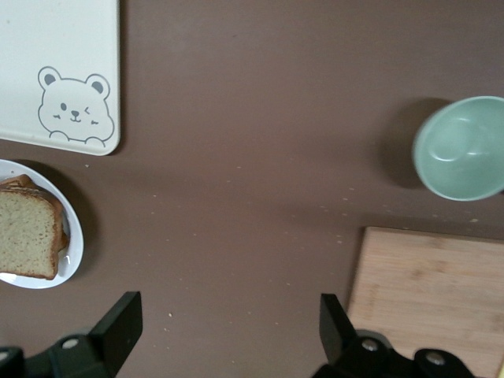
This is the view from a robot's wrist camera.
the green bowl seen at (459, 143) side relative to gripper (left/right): right
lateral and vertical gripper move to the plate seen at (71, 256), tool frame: left 28.2 cm, down 8.5 cm
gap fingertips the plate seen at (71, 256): 43.6 cm
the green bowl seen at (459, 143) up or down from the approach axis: up
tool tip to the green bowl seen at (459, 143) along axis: 22.0 cm
